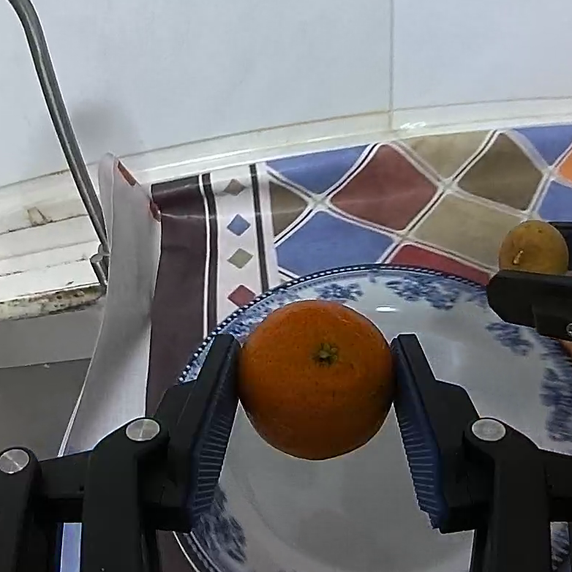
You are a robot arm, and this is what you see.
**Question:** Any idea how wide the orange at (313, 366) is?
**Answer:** 37 mm

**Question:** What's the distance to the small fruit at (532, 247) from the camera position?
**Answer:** 137 mm

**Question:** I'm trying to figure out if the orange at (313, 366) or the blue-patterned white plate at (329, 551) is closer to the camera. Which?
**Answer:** The orange

